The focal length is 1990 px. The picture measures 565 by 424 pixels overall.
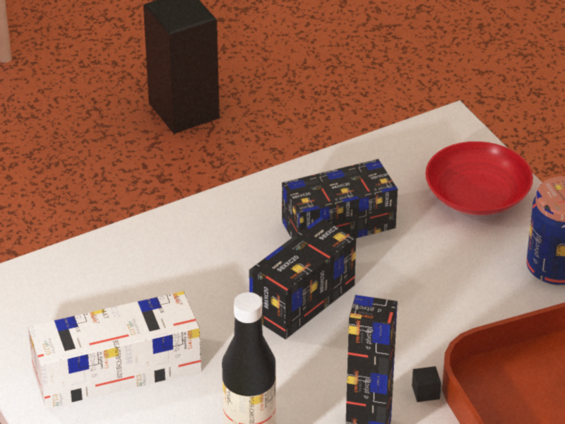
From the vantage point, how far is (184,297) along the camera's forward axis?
237.8cm

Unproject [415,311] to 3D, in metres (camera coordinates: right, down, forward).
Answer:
(0.165, 0.124, 2.468)

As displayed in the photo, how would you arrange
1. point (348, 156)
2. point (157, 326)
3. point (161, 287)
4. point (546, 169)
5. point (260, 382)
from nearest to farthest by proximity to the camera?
point (260, 382), point (157, 326), point (161, 287), point (348, 156), point (546, 169)

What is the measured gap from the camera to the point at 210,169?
3.937m

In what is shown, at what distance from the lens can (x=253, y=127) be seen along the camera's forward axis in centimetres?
403.7

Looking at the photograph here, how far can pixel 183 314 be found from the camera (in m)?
2.357

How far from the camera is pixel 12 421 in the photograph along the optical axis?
2330 millimetres

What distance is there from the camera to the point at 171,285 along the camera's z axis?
98.60 inches

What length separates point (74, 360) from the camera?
90.89 inches

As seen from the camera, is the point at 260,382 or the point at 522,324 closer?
the point at 260,382

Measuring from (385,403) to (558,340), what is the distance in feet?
0.927

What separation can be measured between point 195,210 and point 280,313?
10.33 inches

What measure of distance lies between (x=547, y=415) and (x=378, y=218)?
37.4cm

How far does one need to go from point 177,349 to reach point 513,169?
565mm

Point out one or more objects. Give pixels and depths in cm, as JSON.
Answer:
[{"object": "box", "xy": [304, 276], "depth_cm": 239.8}]

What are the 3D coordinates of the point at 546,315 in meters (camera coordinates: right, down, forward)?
(0.320, 0.125, 2.411)

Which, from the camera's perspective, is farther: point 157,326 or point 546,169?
point 546,169

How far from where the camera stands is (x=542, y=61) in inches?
165.47
